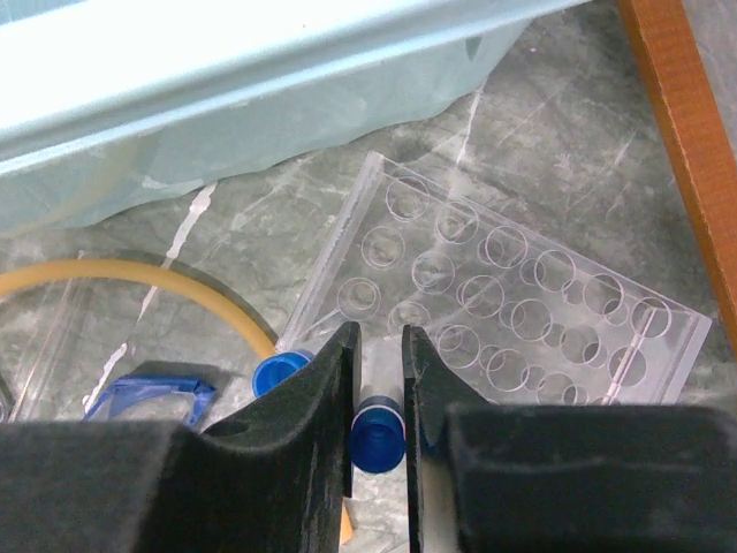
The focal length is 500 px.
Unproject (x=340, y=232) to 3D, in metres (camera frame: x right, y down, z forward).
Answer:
(-0.011, -0.018, 0.202)

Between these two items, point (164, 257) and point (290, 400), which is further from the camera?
point (164, 257)

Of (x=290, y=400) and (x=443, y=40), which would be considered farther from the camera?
(x=290, y=400)

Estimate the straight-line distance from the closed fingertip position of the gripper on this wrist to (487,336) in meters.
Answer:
0.068

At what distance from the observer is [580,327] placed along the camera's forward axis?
7.87 inches

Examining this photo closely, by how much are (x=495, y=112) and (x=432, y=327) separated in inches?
3.60

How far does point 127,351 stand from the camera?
0.669 feet

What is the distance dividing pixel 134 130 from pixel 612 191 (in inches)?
7.38

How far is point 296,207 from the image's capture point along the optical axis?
7.96 inches

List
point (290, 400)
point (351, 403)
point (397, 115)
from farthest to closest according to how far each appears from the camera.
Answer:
point (397, 115) > point (351, 403) > point (290, 400)

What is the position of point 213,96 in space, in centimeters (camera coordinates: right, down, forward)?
(-2.0, -2.3, 6.5)

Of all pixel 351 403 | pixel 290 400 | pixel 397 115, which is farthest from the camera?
pixel 397 115

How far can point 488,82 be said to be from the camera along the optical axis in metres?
0.200

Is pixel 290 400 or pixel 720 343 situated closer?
pixel 290 400

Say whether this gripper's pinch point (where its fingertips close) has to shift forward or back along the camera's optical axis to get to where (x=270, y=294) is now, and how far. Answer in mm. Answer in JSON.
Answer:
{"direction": "forward", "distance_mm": 53}

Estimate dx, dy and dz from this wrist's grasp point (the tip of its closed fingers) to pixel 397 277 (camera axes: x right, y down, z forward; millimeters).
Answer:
(7, -18, 52)

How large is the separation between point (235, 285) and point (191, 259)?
0.78 inches

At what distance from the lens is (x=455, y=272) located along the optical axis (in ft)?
0.659

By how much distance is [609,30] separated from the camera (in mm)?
199

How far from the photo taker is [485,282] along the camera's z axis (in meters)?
0.201

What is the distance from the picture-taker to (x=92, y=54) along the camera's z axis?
5.7 centimetres

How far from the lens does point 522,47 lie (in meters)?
0.200

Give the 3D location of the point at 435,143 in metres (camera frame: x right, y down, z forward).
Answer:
(0.027, -0.054, 0.201)

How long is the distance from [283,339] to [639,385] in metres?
0.148

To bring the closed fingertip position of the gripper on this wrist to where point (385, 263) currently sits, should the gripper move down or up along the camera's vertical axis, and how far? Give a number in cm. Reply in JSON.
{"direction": "up", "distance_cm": 2.3}

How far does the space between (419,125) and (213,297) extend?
10.6 cm

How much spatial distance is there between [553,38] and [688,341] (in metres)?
0.138
